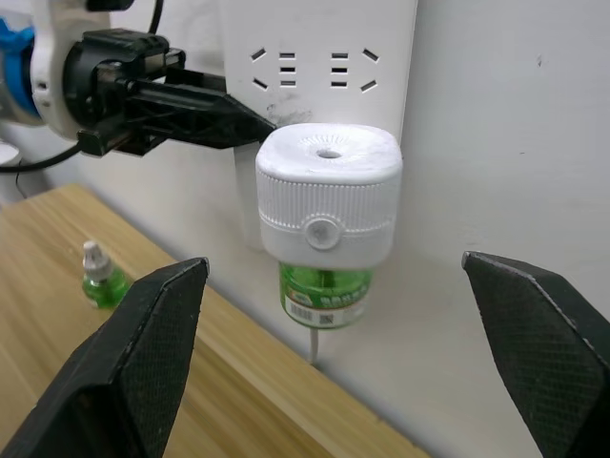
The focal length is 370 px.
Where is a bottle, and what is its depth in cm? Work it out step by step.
Position in the image: (107, 283)
Edges: (83, 290), (112, 263)
Apparent span = √((112 - 83)² + (290 - 263)²) = 40 px
Actual span ≈ 4.2 cm
Depth = focal length · actual span / apparent span = 370 · 4.2 / 40 = 38.9 cm
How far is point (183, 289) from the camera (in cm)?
8.5
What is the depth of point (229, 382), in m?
0.36
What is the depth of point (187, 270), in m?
0.09
